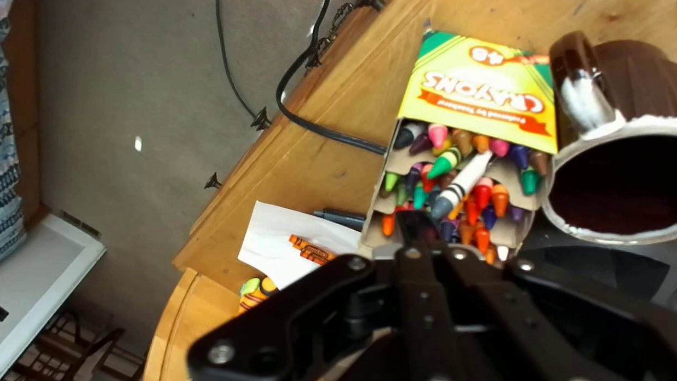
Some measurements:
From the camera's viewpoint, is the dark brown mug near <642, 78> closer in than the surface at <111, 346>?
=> Yes
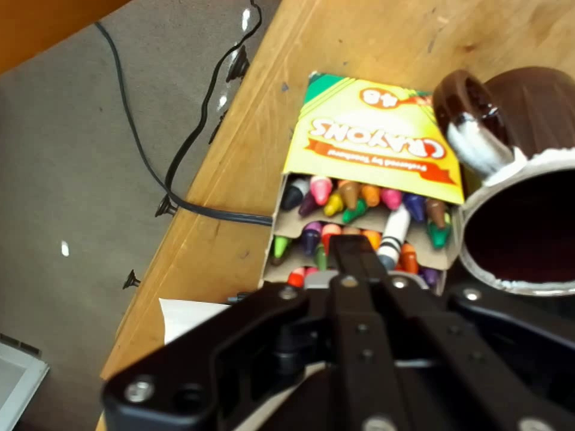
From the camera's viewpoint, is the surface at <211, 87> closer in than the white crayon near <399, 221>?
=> No
